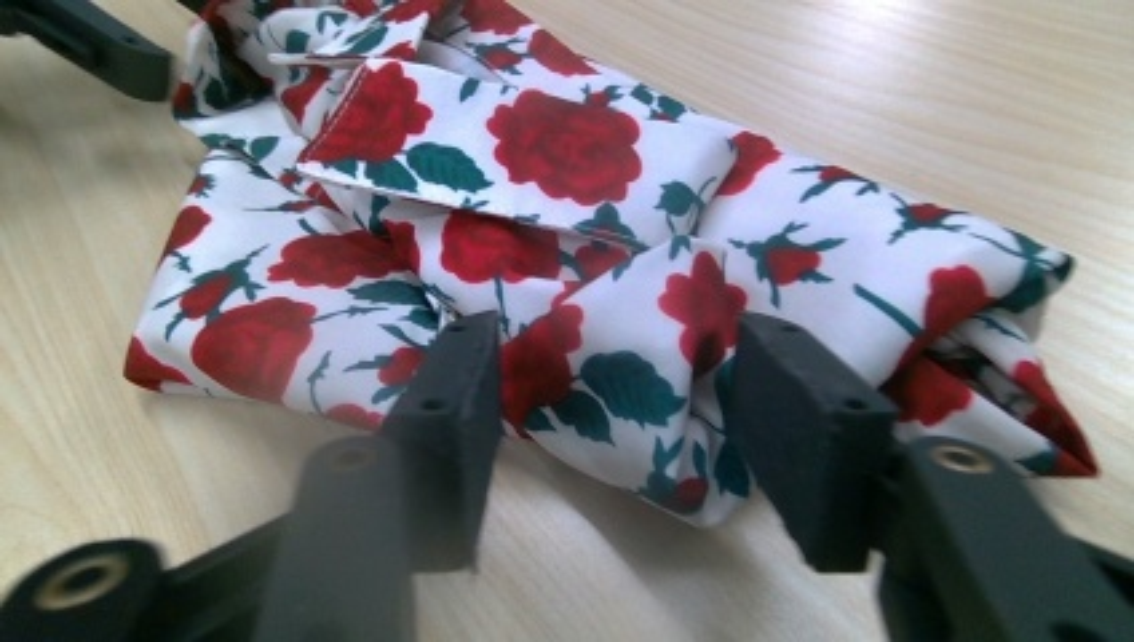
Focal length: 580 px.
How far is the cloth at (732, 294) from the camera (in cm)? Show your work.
True span ≈ 22.1 cm
Opposite edges: (202, 164), (1040, 371)
Span in pixels = √((1040 - 202)² + (371 - 164)²) = 863 px
Distance from the camera = focal length × true span / span in pixels = 580 × 22.1 / 863 = 14.9 cm
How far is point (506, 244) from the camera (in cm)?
13.1
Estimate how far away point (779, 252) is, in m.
0.121
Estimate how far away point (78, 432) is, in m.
0.143
